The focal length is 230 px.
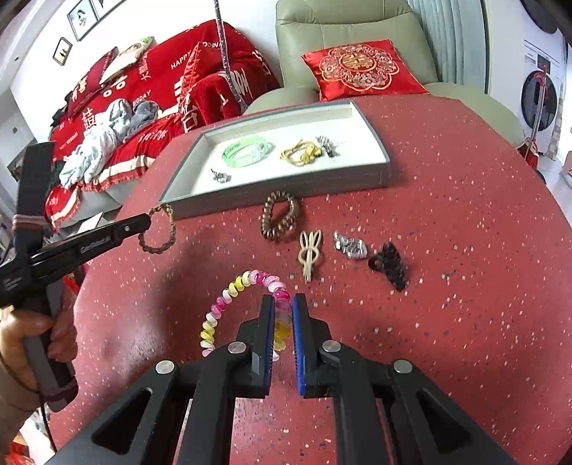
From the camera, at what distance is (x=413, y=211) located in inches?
8.70

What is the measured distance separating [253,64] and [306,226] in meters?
1.31

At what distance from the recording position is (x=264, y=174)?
309 mm

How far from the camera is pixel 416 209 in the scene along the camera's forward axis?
22.1cm

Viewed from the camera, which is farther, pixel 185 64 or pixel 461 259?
pixel 185 64

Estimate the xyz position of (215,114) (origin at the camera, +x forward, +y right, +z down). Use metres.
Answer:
(0.786, -0.267, -0.452)

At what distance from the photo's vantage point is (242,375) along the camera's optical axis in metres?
0.06

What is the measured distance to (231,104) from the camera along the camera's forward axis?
0.76 meters

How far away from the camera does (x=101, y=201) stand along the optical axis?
1197 mm

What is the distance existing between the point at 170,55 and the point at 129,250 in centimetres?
150.8

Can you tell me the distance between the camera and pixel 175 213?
28.9 centimetres

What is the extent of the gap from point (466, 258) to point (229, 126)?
42.4cm

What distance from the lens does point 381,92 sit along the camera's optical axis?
651mm

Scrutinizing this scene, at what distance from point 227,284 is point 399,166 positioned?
9.84 inches

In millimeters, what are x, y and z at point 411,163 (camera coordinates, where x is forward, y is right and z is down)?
(271, 167, -93)

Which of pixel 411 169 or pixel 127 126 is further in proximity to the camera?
pixel 127 126

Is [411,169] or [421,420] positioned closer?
[421,420]
